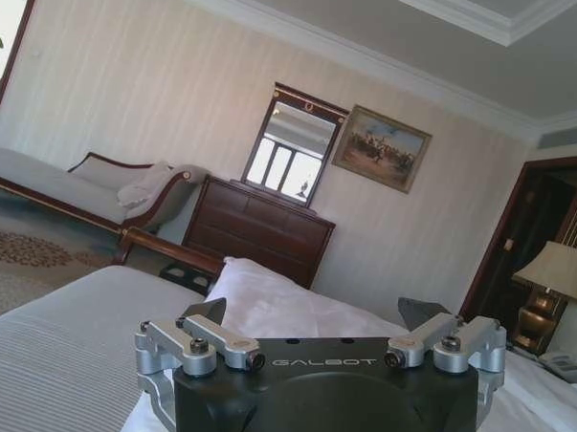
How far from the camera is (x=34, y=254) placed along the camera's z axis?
2.398 m

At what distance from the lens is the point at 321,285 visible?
3682mm

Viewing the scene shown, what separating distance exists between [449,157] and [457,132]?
25.0cm

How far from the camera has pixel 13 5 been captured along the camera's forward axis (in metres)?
3.627

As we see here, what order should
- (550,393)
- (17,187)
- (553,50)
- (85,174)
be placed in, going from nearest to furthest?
1. (550,393)
2. (553,50)
3. (17,187)
4. (85,174)

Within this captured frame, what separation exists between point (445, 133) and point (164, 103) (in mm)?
2682

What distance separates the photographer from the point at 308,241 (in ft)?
10.446

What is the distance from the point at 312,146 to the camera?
11.689ft

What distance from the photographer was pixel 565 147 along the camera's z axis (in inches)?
122.83

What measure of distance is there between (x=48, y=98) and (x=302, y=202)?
256.3 cm

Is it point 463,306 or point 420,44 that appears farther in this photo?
point 463,306

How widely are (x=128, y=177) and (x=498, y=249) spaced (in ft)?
11.488

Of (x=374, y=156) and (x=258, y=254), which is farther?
(x=374, y=156)

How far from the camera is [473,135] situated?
3.601 metres

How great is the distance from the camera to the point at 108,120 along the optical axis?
11.647 ft

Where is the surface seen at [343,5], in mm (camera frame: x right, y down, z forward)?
(422, -1628, 2906)

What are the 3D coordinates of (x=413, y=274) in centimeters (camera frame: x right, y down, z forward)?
(123.3, 57.9, 368.5)

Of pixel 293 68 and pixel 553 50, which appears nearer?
pixel 553 50

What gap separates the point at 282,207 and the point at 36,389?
2.489 m

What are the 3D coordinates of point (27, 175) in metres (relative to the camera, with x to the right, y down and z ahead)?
(-1.981, -0.308, 2.869)

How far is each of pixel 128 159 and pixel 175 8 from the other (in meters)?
1.462

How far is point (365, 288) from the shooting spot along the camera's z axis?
12.105 feet

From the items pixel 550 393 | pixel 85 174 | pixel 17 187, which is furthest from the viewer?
pixel 85 174
